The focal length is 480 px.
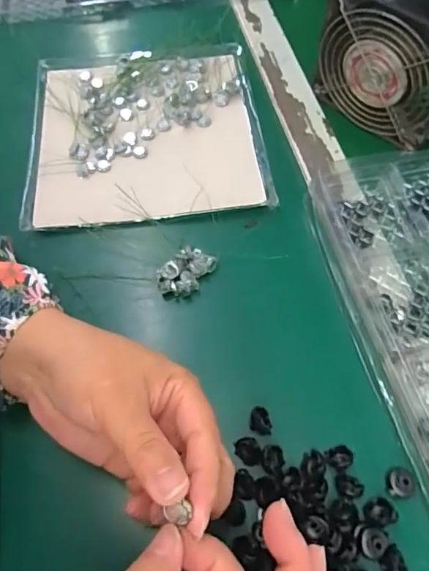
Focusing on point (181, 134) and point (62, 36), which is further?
point (62, 36)

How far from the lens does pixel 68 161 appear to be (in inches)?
15.77

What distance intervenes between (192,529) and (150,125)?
0.33 m

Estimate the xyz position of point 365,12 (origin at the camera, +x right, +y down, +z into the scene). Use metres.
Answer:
(0.118, -0.214, 0.358)

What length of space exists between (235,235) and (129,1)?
330mm

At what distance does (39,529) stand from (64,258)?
0.604 feet

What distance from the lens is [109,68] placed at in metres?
0.46

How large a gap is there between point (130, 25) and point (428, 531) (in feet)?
1.77

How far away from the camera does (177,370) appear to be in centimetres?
25.8

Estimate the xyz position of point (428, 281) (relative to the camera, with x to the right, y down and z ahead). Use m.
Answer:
(0.149, -0.005, 0.345)

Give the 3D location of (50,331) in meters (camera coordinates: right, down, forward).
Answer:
(-0.089, 0.024, 0.257)

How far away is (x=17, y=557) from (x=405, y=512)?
0.22m

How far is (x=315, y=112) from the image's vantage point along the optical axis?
439 millimetres

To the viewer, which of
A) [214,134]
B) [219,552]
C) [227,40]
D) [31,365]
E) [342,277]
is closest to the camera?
[219,552]

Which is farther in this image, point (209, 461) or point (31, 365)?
point (31, 365)

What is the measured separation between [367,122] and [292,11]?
0.766 ft

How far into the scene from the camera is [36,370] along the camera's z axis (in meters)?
0.25

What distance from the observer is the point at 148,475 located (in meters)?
0.21

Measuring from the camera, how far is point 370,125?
43.7 centimetres

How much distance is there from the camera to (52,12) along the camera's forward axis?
1.666 ft

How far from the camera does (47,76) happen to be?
451mm

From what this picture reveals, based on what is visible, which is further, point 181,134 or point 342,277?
point 181,134

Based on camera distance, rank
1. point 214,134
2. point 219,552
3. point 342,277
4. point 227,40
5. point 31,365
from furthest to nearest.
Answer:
point 227,40 > point 214,134 > point 342,277 > point 31,365 > point 219,552
